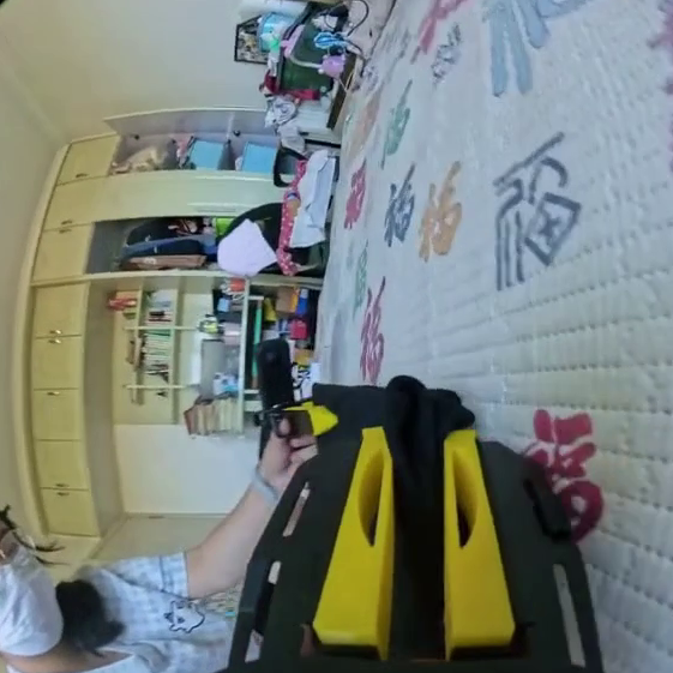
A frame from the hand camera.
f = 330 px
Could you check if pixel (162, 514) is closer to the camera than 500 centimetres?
Yes.
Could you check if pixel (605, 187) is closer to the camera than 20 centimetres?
Yes.
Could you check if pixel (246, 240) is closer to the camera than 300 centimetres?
Yes.
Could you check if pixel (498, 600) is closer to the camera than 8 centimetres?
Yes.
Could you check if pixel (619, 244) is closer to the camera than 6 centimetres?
No.
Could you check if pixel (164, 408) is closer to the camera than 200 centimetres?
No.
